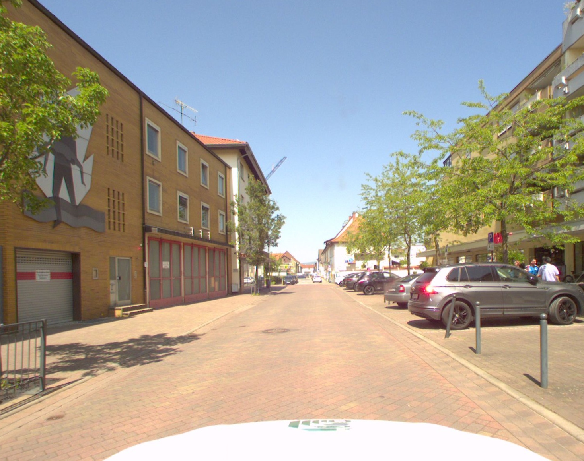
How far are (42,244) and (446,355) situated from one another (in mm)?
12326

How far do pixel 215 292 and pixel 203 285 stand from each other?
7.22 ft

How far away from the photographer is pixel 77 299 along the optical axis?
14.0 m

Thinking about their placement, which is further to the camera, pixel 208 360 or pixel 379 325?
pixel 379 325

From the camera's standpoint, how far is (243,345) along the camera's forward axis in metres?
8.67

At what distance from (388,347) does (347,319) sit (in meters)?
5.29

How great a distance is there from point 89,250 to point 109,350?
7130 millimetres

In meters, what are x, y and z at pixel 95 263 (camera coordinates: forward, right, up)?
(15.02, -7.40, -1.29)

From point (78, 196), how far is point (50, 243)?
2.12 meters

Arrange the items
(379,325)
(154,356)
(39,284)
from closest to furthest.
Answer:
(154,356), (379,325), (39,284)

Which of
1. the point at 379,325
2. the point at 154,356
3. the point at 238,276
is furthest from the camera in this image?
the point at 238,276

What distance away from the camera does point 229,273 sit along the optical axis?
30.3 metres

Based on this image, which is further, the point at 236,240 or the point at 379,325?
the point at 236,240

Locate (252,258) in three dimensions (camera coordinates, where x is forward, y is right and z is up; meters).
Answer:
(29.82, -3.00, -2.19)

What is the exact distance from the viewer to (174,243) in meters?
21.4

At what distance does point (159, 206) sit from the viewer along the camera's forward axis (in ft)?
66.3

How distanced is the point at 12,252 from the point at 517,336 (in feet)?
44.0

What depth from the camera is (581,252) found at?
18625 millimetres

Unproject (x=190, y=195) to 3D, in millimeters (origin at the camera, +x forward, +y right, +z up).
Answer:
(24100, -6057, 1973)

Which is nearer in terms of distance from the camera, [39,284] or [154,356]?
[154,356]

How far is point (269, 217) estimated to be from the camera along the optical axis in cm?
3006

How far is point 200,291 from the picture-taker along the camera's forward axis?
24424 mm

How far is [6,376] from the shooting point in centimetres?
646
